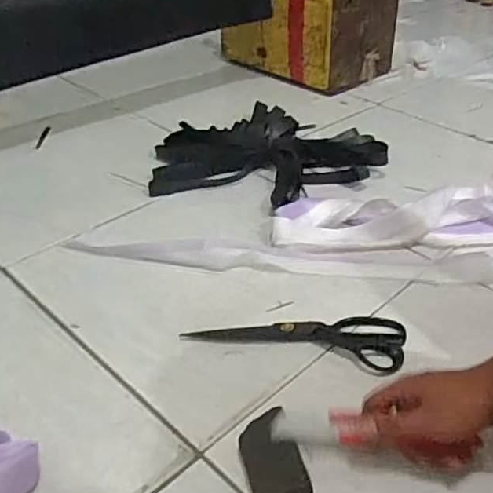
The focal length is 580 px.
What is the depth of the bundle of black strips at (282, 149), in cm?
95.7
